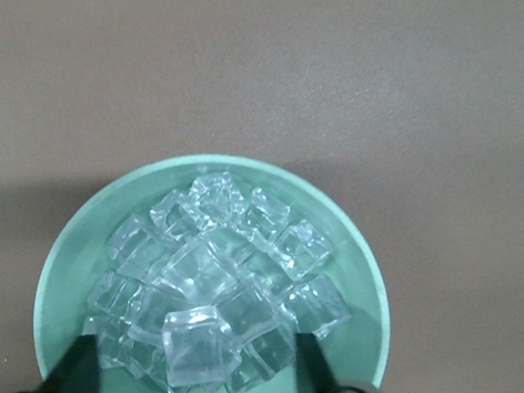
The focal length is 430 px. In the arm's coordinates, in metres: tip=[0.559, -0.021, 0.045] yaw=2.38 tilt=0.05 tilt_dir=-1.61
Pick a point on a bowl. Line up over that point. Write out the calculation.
Bowl: at (59, 273)
Going straight down, the gripper lands at: (200, 331)
Gap right in the picture ≈ -0.052 m
Gap up in the picture ≈ 0.030 m
Picture right, in the arm's axes = (cos(yaw), sin(yaw)) = (cos(2.38), sin(2.38)) = (-0.724, 0.690)
Picture up, in the arm's axes = (-sin(yaw), cos(yaw)) = (-0.690, -0.724)
Move = gap right * picture right + gap up * picture up = -0.052 * (-0.724, 0.690) + 0.030 * (-0.690, -0.724) = (0.017, -0.058) m
New position = tip + move = (0.559, -0.021) + (0.017, -0.058) = (0.576, -0.079) m
Distance to move = sqrt(0.017^2 + (-0.058)^2) = 0.060 m
Lined up before the move (within 0.02 m)? 0.060 >= 0.02, so no
